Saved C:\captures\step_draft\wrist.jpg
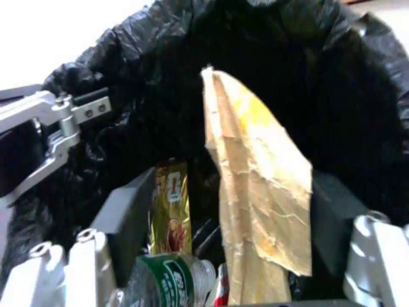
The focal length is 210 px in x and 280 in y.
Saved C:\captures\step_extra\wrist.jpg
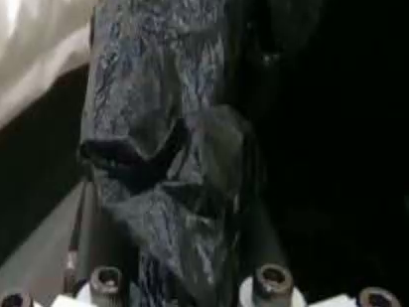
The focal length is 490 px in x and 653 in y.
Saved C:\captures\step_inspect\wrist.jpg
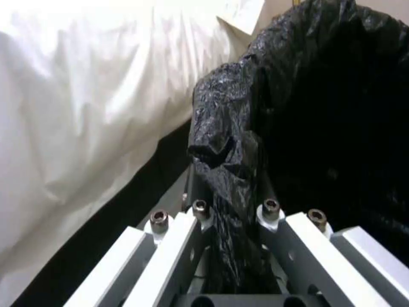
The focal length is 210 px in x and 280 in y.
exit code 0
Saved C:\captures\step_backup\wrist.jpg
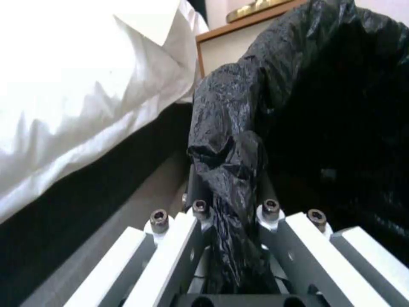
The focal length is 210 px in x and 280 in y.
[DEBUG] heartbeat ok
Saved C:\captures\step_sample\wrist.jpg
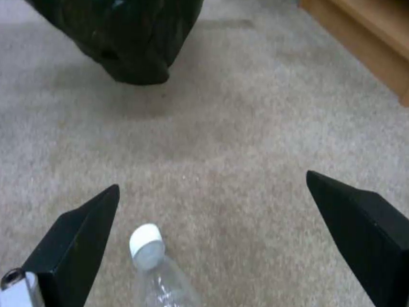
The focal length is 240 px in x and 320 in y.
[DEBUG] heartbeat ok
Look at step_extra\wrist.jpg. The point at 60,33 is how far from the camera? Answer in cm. 49.4 centimeters
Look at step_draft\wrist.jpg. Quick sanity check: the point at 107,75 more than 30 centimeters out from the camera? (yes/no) no
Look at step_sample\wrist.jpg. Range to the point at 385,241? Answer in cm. 8.0 centimeters
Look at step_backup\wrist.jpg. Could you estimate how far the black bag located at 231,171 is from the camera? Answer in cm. 10.3 centimeters
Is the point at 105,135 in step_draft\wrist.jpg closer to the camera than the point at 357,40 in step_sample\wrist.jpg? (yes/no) yes
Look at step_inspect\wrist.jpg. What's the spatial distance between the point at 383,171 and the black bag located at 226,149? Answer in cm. 17.8 centimeters
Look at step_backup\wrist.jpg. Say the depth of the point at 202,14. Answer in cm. 92.6 centimeters
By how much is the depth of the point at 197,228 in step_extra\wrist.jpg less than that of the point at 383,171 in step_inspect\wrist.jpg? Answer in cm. 9.3 centimeters
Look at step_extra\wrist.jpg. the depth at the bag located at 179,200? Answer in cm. 10.0 centimeters
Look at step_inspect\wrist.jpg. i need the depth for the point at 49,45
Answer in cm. 27.7 centimeters
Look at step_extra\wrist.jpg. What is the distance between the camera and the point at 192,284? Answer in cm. 9.1 centimeters
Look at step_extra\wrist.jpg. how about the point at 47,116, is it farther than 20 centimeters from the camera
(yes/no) yes
